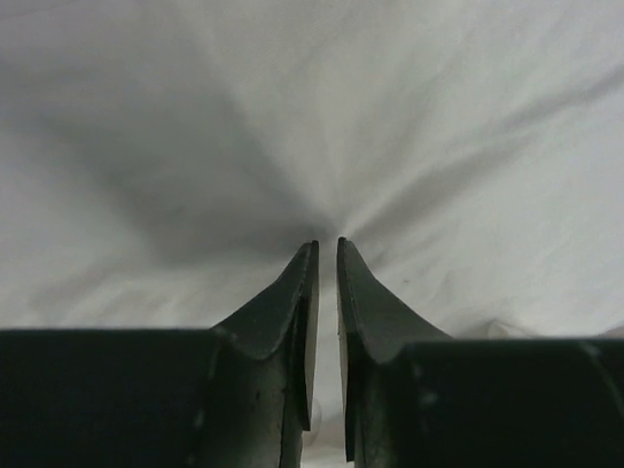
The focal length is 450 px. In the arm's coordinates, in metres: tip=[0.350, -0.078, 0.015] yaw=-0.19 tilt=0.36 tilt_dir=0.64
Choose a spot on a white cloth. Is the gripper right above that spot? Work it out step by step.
White cloth: at (199, 95)
Where the gripper would land: (322, 241)
Error right in the picture ≈ -0.030 m
Error up in the picture ≈ 0.057 m
Picture right, in the arm's axes = (cos(yaw), sin(yaw)) = (cos(-0.19), sin(-0.19)) = (0.982, -0.189)
Picture up, in the arm's axes = (-sin(yaw), cos(yaw)) = (0.189, 0.982)
Move = error right × picture right + error up × picture up = -0.030 × (0.982, -0.189) + 0.057 × (0.189, 0.982) = (-0.019, 0.062) m
Goal = tip + move = (0.350, -0.078) + (-0.019, 0.062) = (0.331, -0.016) m
Distance to move = √((-0.019)² + 0.062²) = 0.065 m
Lined up (within 0.02 m)? 0.065 ≥ 0.02, so no
